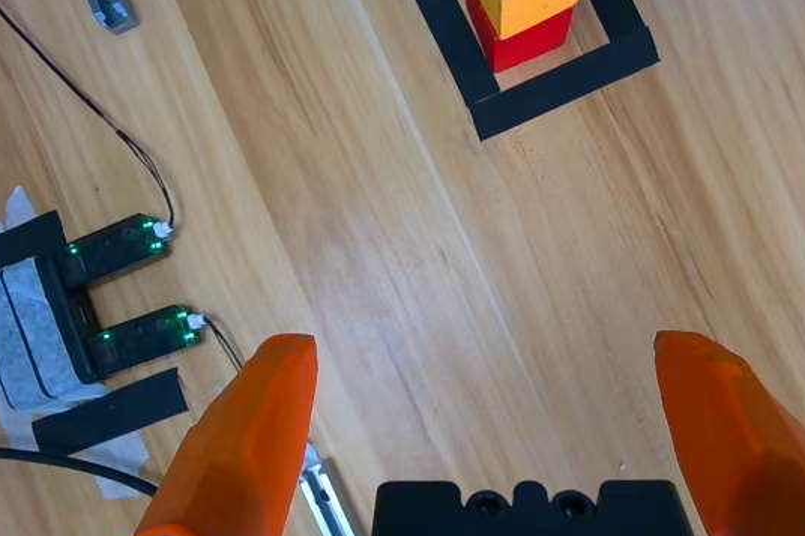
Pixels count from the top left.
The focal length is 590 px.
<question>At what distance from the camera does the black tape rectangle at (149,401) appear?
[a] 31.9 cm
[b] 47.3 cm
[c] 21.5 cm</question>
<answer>a</answer>
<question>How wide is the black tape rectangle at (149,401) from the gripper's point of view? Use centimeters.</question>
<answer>2.2 cm</answer>
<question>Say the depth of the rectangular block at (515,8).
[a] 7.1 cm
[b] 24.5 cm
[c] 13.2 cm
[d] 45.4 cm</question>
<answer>b</answer>
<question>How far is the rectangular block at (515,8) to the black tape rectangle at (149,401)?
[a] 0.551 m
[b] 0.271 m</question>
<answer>b</answer>
